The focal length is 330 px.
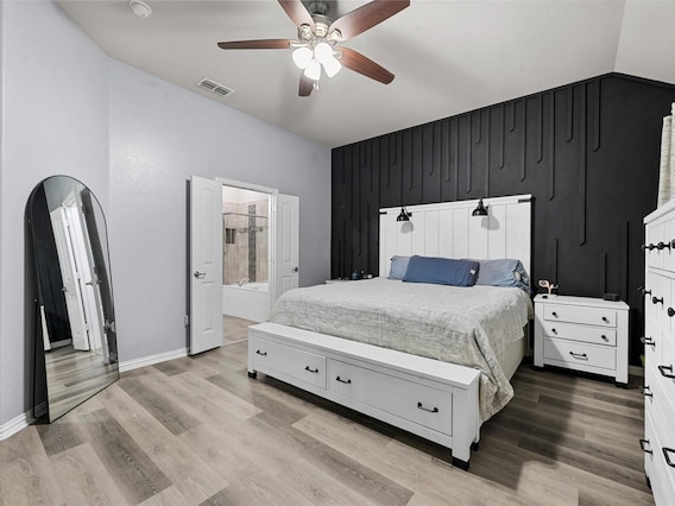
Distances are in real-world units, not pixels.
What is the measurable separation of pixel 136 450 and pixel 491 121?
4.29 m

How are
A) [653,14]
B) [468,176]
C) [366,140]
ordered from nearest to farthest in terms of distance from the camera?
[653,14], [468,176], [366,140]

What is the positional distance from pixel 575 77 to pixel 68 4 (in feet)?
13.8

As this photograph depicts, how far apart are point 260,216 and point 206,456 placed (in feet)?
15.5

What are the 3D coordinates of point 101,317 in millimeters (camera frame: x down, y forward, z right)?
(526, 2723, -1906)

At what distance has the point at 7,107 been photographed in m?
2.05

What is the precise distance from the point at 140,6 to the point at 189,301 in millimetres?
2538

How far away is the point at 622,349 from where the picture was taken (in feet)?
8.27

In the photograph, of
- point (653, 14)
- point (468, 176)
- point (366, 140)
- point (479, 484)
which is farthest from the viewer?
point (366, 140)

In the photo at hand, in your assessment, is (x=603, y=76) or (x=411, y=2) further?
(x=603, y=76)

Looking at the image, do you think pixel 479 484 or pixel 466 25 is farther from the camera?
pixel 466 25

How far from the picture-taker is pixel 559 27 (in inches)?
91.4

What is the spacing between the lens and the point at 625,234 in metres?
2.88

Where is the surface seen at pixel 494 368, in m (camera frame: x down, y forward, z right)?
(0.66, 1.80, 0.89)

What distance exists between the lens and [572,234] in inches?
124

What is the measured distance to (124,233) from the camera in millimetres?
3071

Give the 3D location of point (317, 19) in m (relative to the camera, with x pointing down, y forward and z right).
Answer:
(-1.47, 2.06, -0.12)

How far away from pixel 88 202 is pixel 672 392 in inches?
143

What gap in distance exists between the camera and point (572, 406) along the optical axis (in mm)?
2225

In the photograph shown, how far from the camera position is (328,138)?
4.87m

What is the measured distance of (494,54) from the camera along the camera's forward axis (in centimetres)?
267

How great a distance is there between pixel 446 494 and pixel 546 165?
10.6ft

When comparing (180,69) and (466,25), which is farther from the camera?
(180,69)
